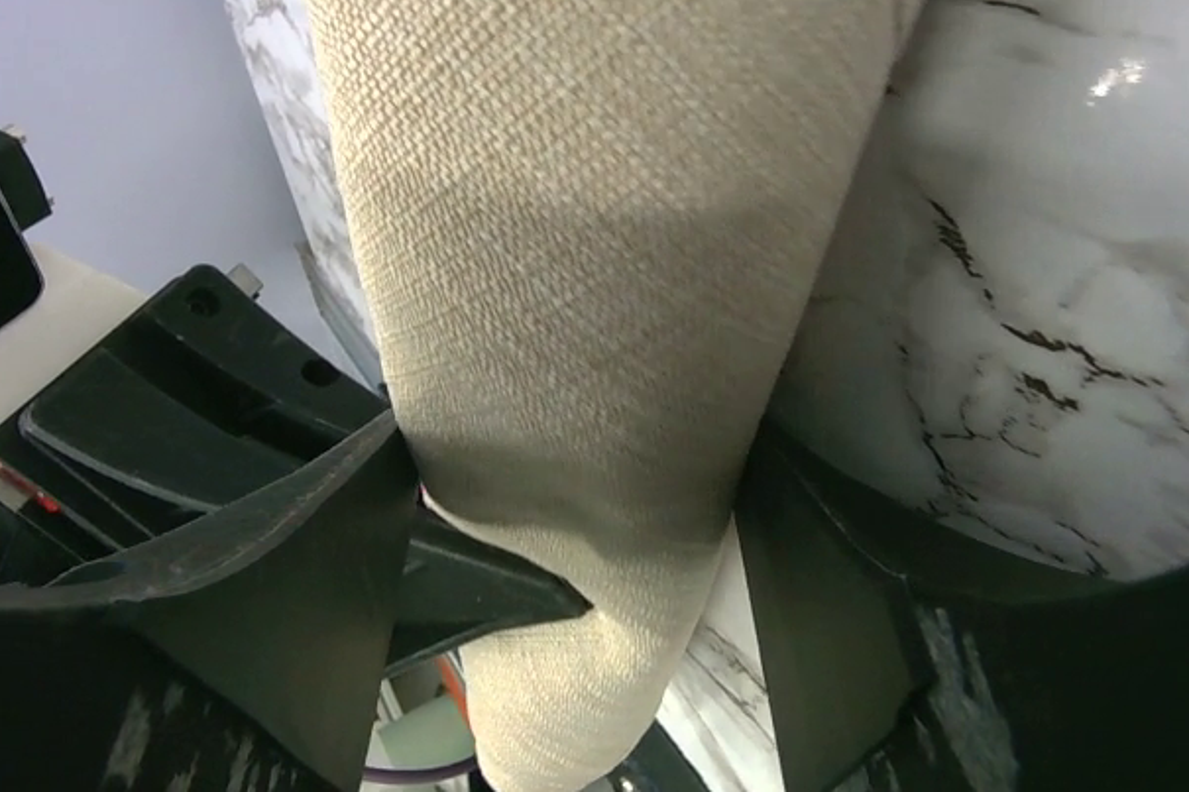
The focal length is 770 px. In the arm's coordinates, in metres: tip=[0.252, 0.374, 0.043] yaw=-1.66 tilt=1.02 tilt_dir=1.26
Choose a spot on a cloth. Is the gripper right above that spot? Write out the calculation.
Cloth: at (606, 63)
Where the gripper would land: (693, 370)
Gap right in the picture ≈ 0.028 m (measured parallel to the ground, though from here the point appears left of the landing spot)
Gap up in the picture ≈ 0.082 m
Picture right, in the arm's axes = (cos(yaw), sin(yaw)) = (cos(-1.66), sin(-1.66)) = (-0.089, -0.996)
Picture up, in the arm's axes = (-sin(yaw), cos(yaw)) = (0.996, -0.089)
Move = gap right × picture right + gap up × picture up = 0.028 × (-0.089, -0.996) + 0.082 × (0.996, -0.089) = (0.079, -0.035) m
New position = tip + move = (0.252, 0.374) + (0.079, -0.035) = (0.331, 0.339) m
Distance to move = √(0.079² + (-0.035)²) = 0.086 m
Lined up (within 0.02 m)? 0.086 ≥ 0.02, so no
